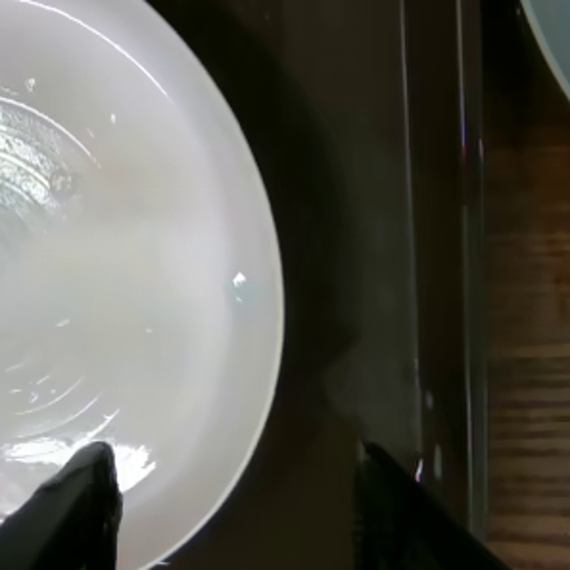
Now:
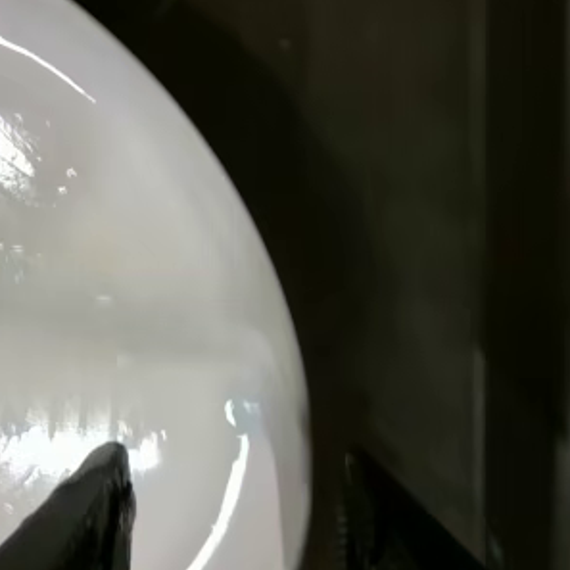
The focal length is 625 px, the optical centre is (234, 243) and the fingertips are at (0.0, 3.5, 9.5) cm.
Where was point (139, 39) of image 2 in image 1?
[165, 17]
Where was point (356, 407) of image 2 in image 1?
[323, 303]
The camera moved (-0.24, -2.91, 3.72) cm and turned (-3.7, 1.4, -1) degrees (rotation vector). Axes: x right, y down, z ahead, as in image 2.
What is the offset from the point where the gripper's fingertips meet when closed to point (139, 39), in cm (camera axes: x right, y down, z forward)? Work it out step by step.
In image 1: (165, 17)
Lens distortion: small
Corrected for the turn = (165, 17) rotated by (3.7, -1.4, 1) degrees = (152, -32)
Shift in y = -32 - 39 = -71 px
Pixels from centre = -32 - 243 = -275 px
Depth = (focal length * move down - pixels from centre * move ahead) / shift = (625 * (-2.91) - (-275) * 3.72) / (-71) = (-1818.75 - (-1023)) / (-71) = -795.75 / (-71) = 11.2 cm
Right of the camera = (x - centre x) * depth / focal length = (139 - 234) * 11.2 / 625 = -1.7 cm
Down from the camera = (y - centre y) * depth / focal length = (39 - 243) * 11.2 / 625 = -3.7 cm
From the fingertips = (right, down, depth) - fingertips = (-1.7, -3.7, 11.2) - (0.0, 3.5, 9.5) = (-1.7, -7.2, 1.7) cm
If I closed now, would that point be between the fingertips? no
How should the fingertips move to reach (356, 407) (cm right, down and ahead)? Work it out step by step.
In image 1: (323, 303)
Lens distortion: small
Corrected for the turn = (323, 303) rotated by (3.7, -1.4, 1) degrees = (306, 264)
Shift in y = 264 - 407 = -143 px
Pixels from centre = 264 - 243 = 21 px
Depth = (focal length * move down - pixels from centre * move ahead) / shift = (625 * (-2.91) - 21 * 3.72) / (-143) = (-1818.75 - 78.12) / (-143) = -1896.87 / (-143) = 13.3 cm
Right of the camera = (x - centre x) * depth / focal length = (356 - 234) * 13.3 / 625 = 2.6 cm
Down from the camera = (y - centre y) * depth / focal length = (407 - 243) * 13.3 / 625 = 3.5 cm
From the fingertips = (right, down, depth) - fingertips = (2.6, 3.5, 13.3) - (0.0, 3.5, 9.5) = (2.6, 0.0, 3.8) cm
If I closed now, would that point be between the fingertips? no
